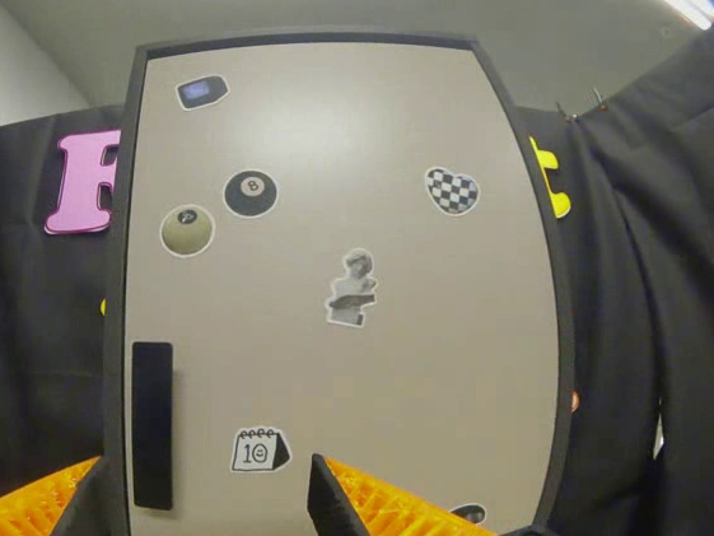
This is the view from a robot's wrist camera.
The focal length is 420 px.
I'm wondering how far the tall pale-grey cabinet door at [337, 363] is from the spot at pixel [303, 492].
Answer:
114 millimetres
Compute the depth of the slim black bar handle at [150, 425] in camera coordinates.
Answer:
234 millimetres
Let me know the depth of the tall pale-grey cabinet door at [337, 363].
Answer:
288 millimetres
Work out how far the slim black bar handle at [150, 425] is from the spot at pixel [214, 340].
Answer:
86 millimetres
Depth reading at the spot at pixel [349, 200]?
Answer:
323 millimetres
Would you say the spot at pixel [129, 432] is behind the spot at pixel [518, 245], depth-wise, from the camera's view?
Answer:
No
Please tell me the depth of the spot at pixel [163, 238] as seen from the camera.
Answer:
295 millimetres
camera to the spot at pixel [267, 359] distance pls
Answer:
282 millimetres
